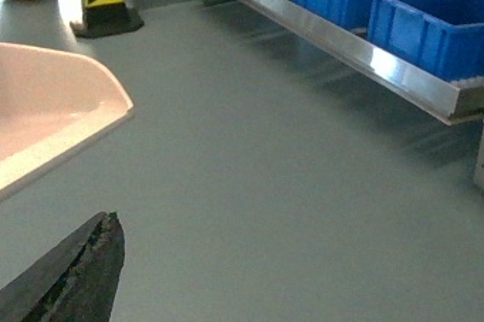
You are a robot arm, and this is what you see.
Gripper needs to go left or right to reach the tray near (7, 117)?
Left.
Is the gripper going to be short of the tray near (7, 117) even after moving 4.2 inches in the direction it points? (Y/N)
Y.
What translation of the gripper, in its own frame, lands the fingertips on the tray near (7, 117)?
Left: 6.5 inches, then down: 3.3 inches, then forward: 6.8 inches.
